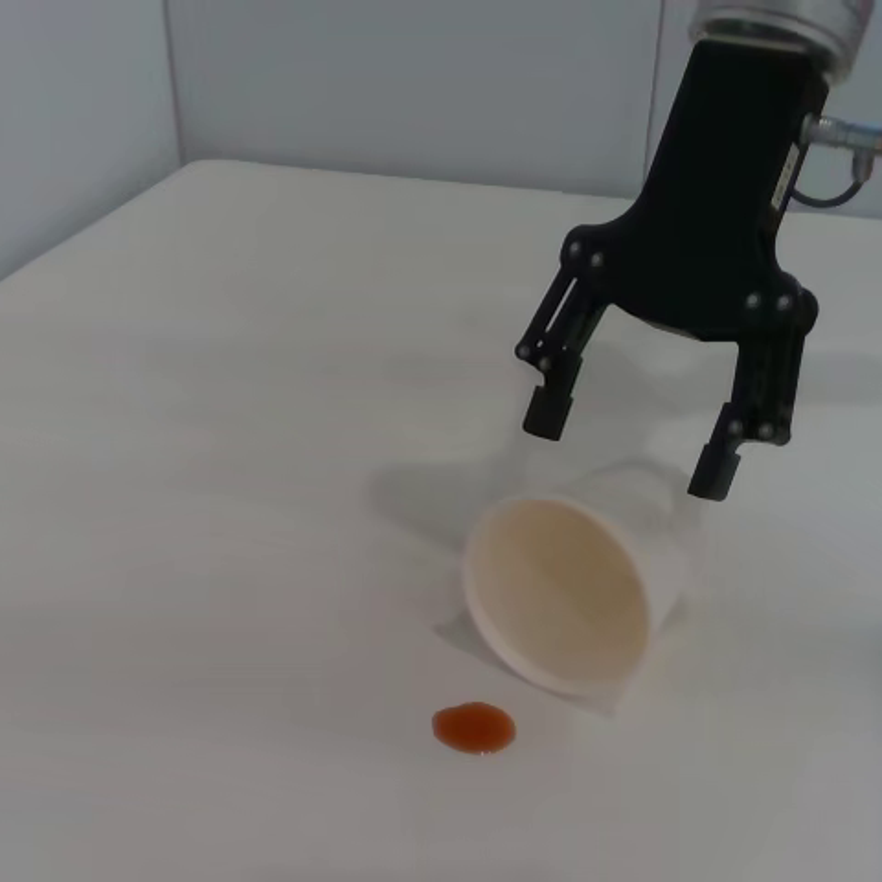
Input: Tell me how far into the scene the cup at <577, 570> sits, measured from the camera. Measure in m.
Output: Maybe 0.410 meters.
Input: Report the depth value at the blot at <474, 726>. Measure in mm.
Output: 375 millimeters, roughly.
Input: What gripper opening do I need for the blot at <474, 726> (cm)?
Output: Looks like 2.7 centimeters.
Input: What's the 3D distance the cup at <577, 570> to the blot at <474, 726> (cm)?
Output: Approximately 7.2 centimeters.
